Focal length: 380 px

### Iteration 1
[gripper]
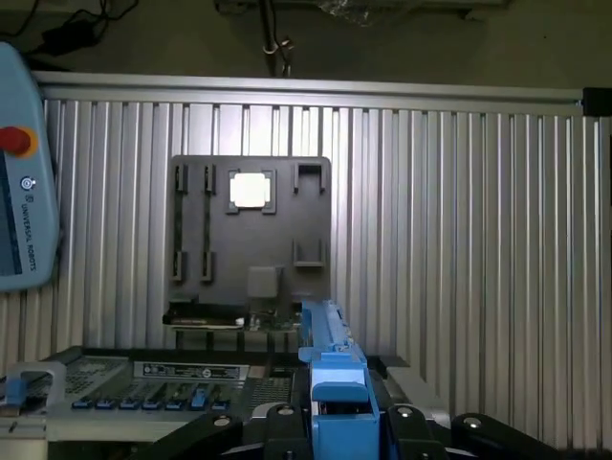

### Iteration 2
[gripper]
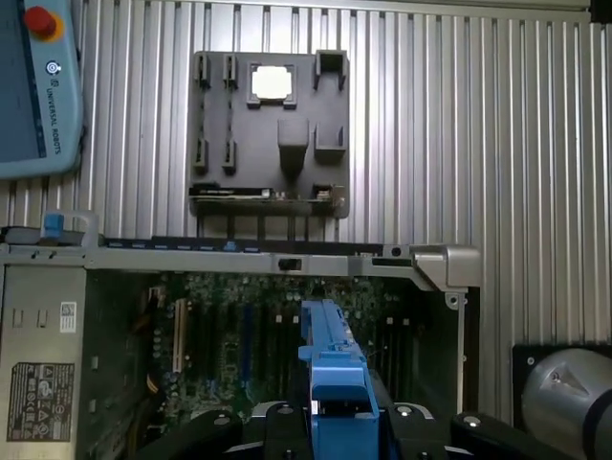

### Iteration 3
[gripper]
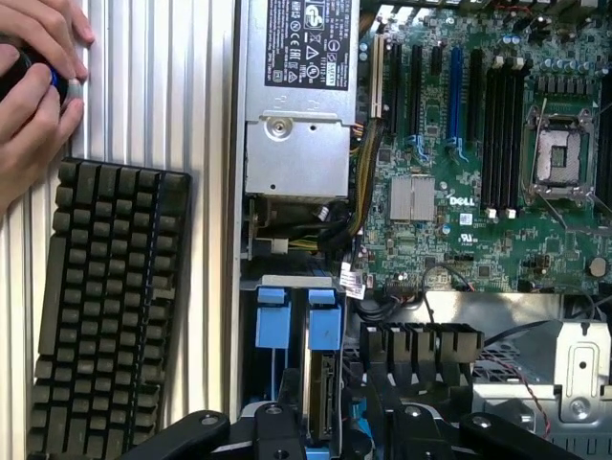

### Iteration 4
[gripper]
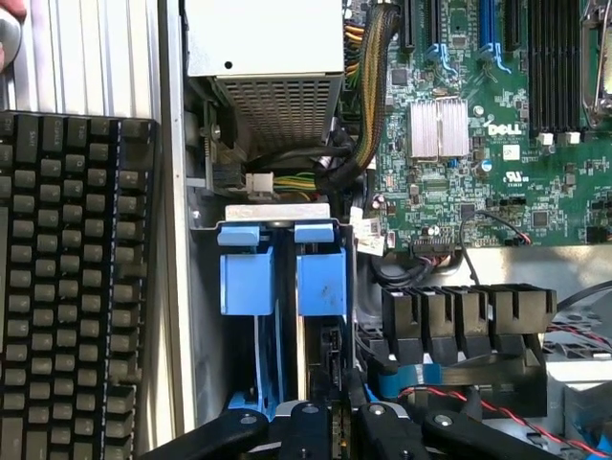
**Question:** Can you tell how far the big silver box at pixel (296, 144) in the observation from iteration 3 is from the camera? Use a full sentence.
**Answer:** The big silver box at pixel (296, 144) in the observation from iteration 3 appears at a camera distance of 22.9 cm.

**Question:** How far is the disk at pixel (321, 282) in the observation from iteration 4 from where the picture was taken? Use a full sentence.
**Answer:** The disk at pixel (321, 282) in the observation from iteration 4 sits 16.1 cm from the camera.

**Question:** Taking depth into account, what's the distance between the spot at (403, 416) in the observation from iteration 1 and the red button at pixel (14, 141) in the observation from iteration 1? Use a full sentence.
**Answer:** The distance of the spot at (403, 416) in the observation from iteration 1 from the red button at pixel (14, 141) in the observation from iteration 1 is about 50.9 cm.

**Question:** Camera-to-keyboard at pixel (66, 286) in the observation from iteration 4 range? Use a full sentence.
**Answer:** From the look of it, the keyboard at pixel (66, 286) in the observation from iteration 4 is 28.9 cm from the camera.

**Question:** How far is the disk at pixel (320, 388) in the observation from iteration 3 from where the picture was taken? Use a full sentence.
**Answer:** In camera coordinates, the disk at pixel (320, 388) in the observation from iteration 3 has a depth of 25.2 cm.

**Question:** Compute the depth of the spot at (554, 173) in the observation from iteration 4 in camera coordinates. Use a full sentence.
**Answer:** The spot at (554, 173) in the observation from iteration 4 lies at roughly 29.9 cm from the camera.

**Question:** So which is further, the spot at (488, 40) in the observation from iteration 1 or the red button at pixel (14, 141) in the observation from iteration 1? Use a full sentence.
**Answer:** Of the spot at (488, 40) in the observation from iteration 1 and the red button at pixel (14, 141) in the observation from iteration 1, the one farther from the camera is the spot at (488, 40) in the observation from iteration 1.

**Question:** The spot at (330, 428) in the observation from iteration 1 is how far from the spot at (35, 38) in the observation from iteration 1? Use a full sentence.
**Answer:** The spot at (35, 38) in the observation from iteration 1 and the spot at (330, 428) in the observation from iteration 1 sit about 167.2 cm from each other.

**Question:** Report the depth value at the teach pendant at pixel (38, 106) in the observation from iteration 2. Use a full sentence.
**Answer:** From where the picture was taken, the teach pendant at pixel (38, 106) in the observation from iteration 2 is about 45.2 cm away.

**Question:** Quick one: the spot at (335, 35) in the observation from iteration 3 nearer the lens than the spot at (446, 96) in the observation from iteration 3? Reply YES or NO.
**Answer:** YES

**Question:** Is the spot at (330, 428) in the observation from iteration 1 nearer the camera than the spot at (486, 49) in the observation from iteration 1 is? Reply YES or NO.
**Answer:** YES

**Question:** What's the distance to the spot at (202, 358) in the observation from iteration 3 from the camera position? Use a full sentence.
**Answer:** Along the camera's viewing axis, the spot at (202, 358) in the observation from iteration 3 is 39.6 cm out.

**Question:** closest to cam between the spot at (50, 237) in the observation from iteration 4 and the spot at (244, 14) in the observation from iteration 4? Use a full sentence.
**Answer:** Comparing the spot at (50, 237) in the observation from iteration 4 and the spot at (244, 14) in the observation from iteration 4, the smaller distance from the camera belongs to the spot at (244, 14) in the observation from iteration 4.

